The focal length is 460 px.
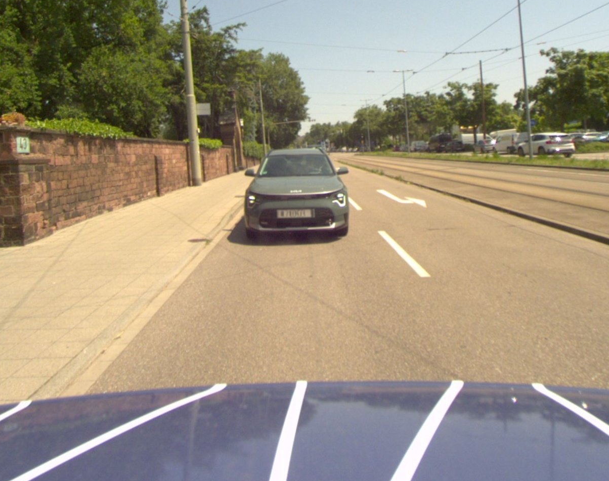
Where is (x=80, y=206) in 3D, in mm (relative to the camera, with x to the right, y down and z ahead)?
(-5019, -795, 10321)

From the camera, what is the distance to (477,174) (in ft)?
68.8

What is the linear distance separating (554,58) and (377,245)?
4106 cm

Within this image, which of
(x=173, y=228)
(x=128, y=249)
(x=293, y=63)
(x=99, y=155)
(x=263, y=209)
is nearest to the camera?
(x=263, y=209)

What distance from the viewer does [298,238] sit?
28.6 feet

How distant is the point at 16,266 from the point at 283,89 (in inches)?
2543

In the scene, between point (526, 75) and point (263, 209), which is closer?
point (263, 209)

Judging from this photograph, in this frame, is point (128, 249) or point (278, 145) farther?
point (278, 145)

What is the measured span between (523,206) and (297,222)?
21.2 feet

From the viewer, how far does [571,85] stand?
3491 centimetres

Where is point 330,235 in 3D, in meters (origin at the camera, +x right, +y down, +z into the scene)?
(0.44, -0.11, 7.97)

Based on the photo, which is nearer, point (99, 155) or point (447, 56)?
point (99, 155)

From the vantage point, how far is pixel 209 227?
9956 mm

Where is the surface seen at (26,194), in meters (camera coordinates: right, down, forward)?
(-4.89, -0.82, 8.06)

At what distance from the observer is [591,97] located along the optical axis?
3611cm

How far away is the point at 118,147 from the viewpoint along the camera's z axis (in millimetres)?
12343

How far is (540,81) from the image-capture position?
4041cm

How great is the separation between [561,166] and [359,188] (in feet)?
30.4

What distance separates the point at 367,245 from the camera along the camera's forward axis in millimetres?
8013

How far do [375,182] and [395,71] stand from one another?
36.1 meters

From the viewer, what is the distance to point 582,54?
35862 millimetres

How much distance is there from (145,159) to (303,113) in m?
59.6

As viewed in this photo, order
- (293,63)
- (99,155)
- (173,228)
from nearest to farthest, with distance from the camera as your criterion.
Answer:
(173,228) → (99,155) → (293,63)
